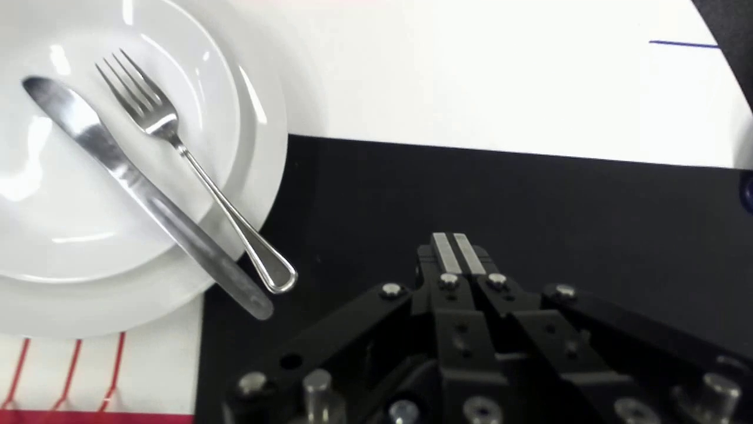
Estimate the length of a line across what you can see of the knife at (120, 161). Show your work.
Actual size: about 20.9 cm
Opposite edges: (35, 76), (272, 313)
Size in the image = sqrt((272 - 35)^2 + (313 - 76)^2) = 335 px
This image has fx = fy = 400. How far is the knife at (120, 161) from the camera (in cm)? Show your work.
Depth = focal length * actual size / size in the image = 400 * 20.9 / 335 = 25.0 cm
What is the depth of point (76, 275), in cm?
22.7
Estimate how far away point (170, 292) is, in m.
0.235
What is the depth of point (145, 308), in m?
0.232
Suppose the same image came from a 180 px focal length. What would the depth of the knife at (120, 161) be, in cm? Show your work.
Depth = focal length * actual size / size in the image = 180 * 20.9 / 335 = 11.2 cm
